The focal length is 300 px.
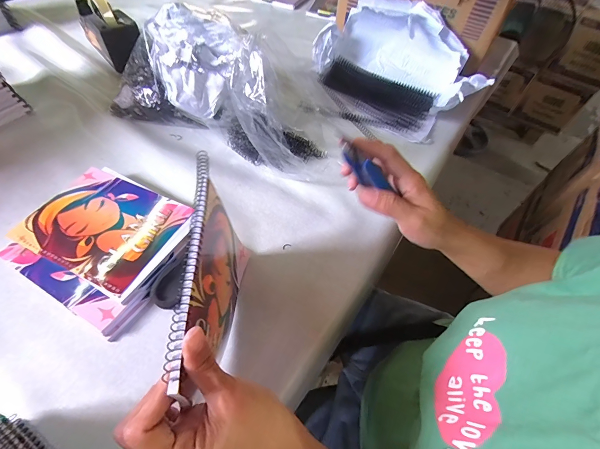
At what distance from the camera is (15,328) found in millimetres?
351

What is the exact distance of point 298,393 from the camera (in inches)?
13.05

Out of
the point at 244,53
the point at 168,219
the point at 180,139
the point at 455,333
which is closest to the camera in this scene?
the point at 455,333

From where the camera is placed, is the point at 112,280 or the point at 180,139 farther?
the point at 180,139

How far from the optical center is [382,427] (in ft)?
1.217

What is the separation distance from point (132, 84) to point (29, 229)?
0.985 ft

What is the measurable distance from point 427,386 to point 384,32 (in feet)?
2.065

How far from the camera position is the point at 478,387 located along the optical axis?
0.819ft

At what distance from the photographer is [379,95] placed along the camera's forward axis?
63.9 centimetres

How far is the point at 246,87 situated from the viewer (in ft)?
1.116

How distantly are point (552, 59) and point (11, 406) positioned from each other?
202.4cm

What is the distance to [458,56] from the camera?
57.3 cm

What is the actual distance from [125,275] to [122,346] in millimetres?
82

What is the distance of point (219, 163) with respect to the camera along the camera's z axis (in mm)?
507

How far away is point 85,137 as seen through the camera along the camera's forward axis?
0.536m

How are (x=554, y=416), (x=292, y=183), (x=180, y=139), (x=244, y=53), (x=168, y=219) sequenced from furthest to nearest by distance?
(x=180, y=139) > (x=292, y=183) > (x=168, y=219) > (x=244, y=53) > (x=554, y=416)

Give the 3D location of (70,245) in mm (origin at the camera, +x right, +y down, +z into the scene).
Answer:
(-299, 27, 388)

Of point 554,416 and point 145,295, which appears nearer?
point 554,416

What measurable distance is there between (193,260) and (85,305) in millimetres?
212

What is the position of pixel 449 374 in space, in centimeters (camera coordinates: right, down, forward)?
(14.1, 14.2, 28.2)

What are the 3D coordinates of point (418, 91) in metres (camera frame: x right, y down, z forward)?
(0.248, -0.278, 0.626)

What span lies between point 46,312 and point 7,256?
0.099 metres
